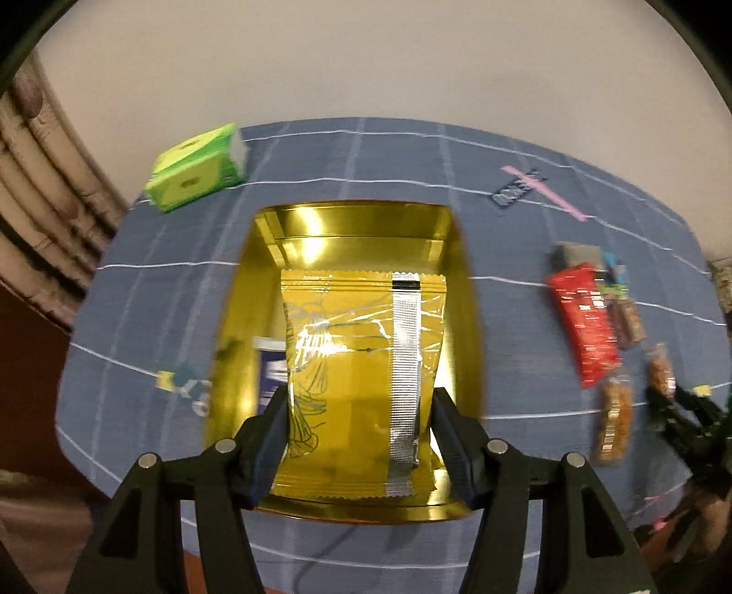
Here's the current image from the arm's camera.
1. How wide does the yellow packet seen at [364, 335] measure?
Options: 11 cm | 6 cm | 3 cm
6 cm
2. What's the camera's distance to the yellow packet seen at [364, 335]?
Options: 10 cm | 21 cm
10 cm
